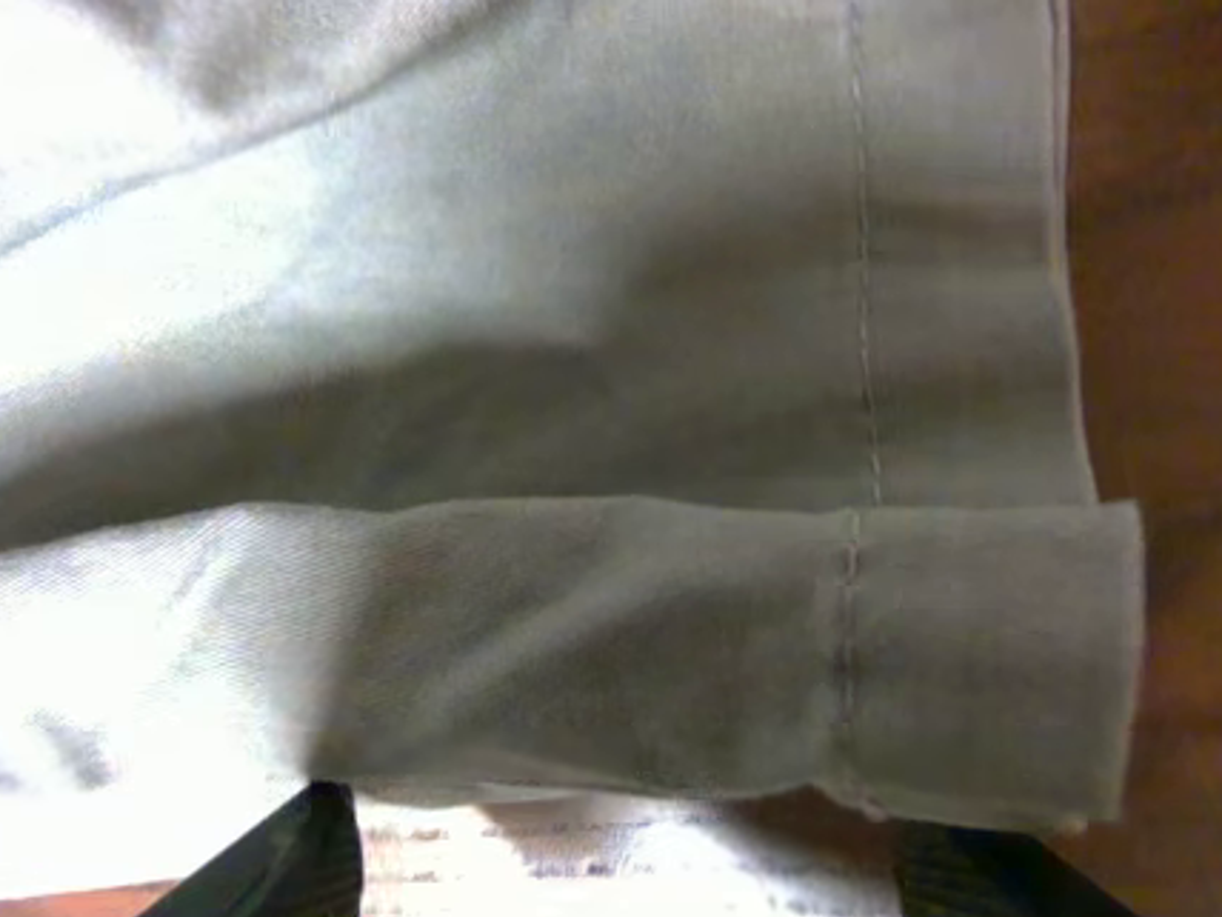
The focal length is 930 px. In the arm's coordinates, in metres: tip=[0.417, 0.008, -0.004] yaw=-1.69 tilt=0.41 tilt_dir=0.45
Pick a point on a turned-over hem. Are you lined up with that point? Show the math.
Turned-over hem: at (572, 672)
Where the gripper would land: (637, 820)
Error right in the image ≈ -0.006 m
Error up in the image ≈ 0.017 m
Image right, in the arm's axes = (cos(yaw), sin(yaw)) = (cos(-1.69), sin(-1.69)) = (-0.119, -0.993)
Image up, in the arm's axes = (-sin(yaw), cos(yaw)) = (0.993, -0.119)
Move = error right × image right + error up × image up = -0.006 × (-0.119, -0.993) + 0.017 × (0.993, -0.119) = (0.018, 0.004) m
Target = tip + move = (0.417, 0.008) + (0.018, 0.004) = (0.435, 0.012) m
Length of the move = √(0.018² + 0.004²) = 0.018 m
Lined up (within 0.02 m)? 0.018 < 0.02, so yes
